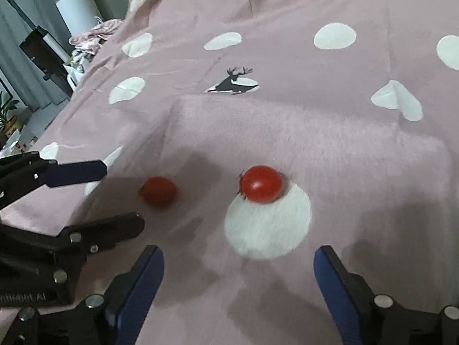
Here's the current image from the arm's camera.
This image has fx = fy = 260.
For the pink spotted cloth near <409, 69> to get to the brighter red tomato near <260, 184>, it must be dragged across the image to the left.
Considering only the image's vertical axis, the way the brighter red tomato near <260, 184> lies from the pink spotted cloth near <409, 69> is down.
